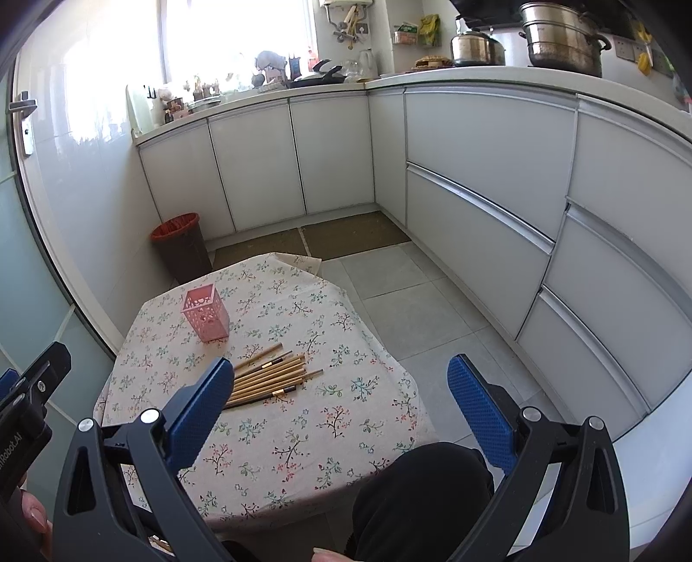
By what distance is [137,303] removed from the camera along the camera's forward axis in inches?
33.20

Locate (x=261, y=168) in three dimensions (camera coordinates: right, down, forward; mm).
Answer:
(-398, -585, 1198)

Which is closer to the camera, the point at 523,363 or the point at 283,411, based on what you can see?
the point at 283,411

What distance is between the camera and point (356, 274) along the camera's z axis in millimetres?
1104

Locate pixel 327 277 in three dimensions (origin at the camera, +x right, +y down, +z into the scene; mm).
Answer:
(-57, -33, 1105)

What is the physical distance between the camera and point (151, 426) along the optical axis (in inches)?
2.21

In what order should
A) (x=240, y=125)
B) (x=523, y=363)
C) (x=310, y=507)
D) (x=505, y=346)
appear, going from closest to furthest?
(x=310, y=507) < (x=523, y=363) < (x=505, y=346) < (x=240, y=125)

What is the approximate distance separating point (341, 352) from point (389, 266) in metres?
0.697

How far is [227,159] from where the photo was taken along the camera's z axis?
1.115m

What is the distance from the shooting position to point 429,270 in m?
1.077

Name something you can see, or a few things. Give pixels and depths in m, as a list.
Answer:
- holder (205, 315): 0.489 m

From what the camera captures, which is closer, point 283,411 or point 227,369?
point 227,369

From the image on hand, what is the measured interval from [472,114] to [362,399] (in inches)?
28.76

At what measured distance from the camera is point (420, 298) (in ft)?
3.113

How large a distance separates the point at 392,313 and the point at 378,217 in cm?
77.0

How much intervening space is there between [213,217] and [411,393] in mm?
1291

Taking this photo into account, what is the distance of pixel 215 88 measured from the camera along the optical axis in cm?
127.3

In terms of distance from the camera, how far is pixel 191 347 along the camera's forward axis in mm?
519
